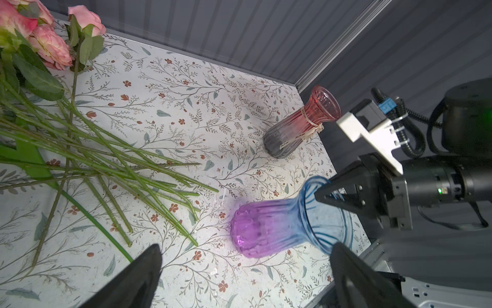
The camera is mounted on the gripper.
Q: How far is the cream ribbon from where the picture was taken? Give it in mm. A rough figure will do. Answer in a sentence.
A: The camera is 462mm from the cream ribbon.
